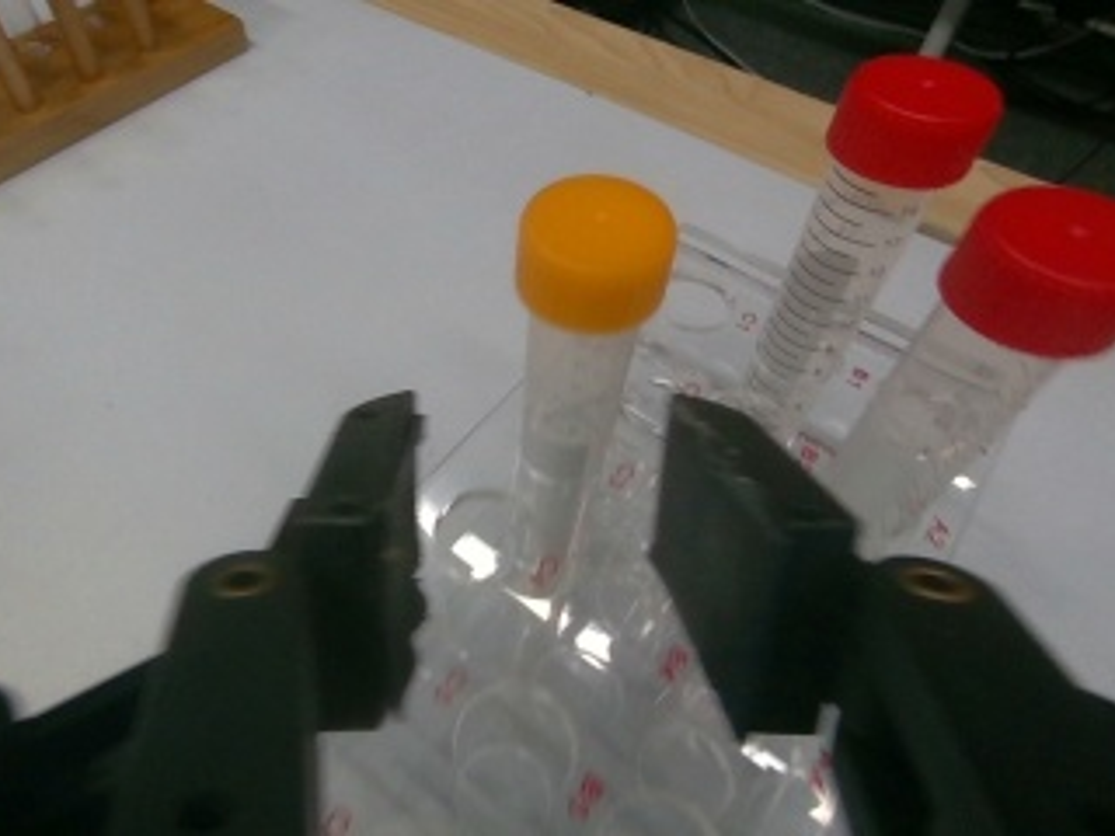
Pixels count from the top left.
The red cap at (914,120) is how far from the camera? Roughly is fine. 0.11 metres
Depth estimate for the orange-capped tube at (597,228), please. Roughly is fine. 0.10 metres
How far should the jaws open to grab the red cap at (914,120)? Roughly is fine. 0.02 metres
